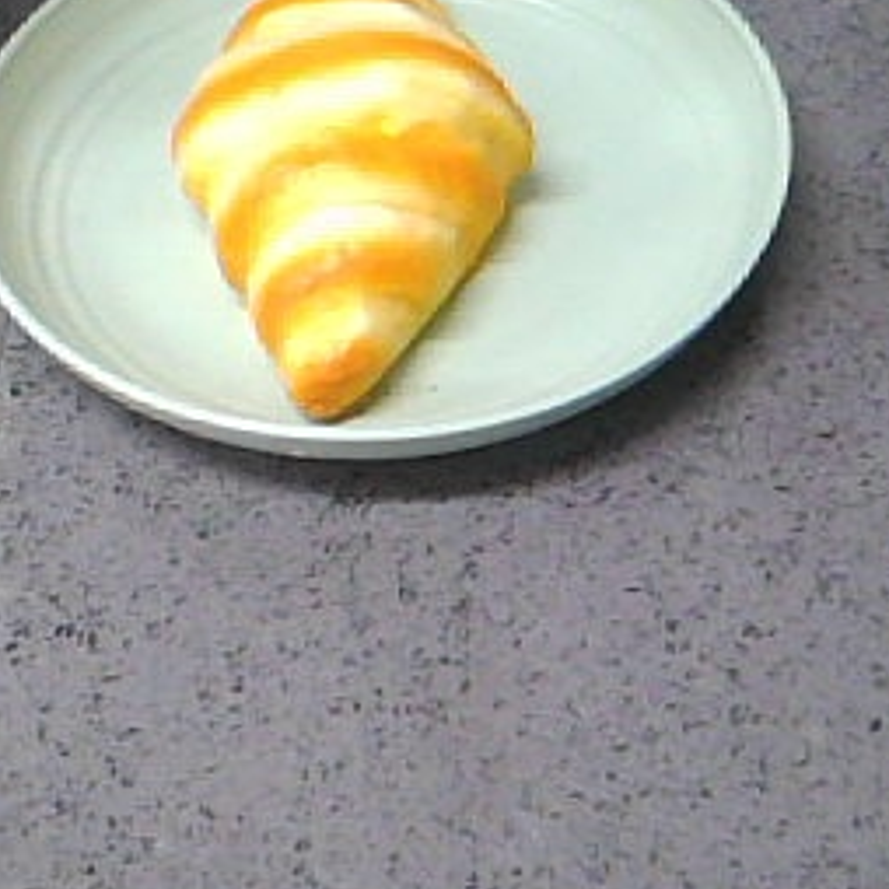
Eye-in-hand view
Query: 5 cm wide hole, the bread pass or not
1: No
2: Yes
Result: 1
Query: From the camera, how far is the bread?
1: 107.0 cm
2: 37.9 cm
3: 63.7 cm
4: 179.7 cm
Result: 2
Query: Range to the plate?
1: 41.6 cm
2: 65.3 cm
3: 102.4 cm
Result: 1
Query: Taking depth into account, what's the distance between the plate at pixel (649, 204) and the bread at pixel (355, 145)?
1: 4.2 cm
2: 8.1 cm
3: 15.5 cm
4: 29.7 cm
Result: 2
